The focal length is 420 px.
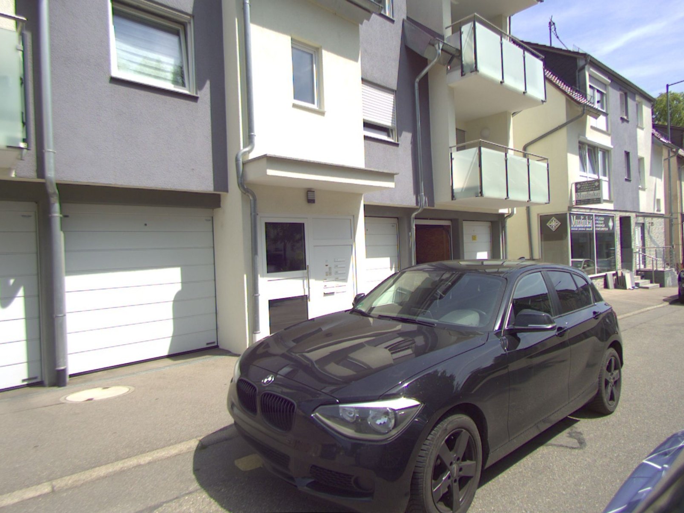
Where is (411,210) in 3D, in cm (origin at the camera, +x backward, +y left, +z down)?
(-1048, -168, -109)

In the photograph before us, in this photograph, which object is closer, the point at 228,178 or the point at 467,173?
the point at 228,178

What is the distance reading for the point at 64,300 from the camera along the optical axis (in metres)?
5.43

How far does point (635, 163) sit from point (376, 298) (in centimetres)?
2049

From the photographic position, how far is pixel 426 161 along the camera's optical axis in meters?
10.6

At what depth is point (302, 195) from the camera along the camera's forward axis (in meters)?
7.25

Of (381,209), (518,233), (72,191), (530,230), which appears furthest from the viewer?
(530,230)

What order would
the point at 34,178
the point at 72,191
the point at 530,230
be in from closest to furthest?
the point at 34,178 < the point at 72,191 < the point at 530,230

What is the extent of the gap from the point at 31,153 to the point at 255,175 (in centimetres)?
273

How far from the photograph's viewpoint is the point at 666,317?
10582 mm

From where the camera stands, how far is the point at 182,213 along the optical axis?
662 cm

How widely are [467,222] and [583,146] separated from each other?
710 cm

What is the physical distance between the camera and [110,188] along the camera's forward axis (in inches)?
220

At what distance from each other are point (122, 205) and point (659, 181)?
2505 cm

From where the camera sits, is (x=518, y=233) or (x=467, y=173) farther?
(x=518, y=233)

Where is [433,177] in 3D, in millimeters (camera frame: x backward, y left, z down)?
(-10723, -2274, -1900)

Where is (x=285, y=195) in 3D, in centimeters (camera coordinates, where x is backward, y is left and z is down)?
(-701, 94, -97)

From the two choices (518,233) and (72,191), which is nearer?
(72,191)

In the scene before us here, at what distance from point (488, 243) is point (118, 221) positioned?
11291mm

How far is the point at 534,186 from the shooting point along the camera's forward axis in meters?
11.7

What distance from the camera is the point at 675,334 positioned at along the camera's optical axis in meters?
8.43

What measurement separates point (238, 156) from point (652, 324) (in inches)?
368

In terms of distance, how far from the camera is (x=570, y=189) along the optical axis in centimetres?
1511
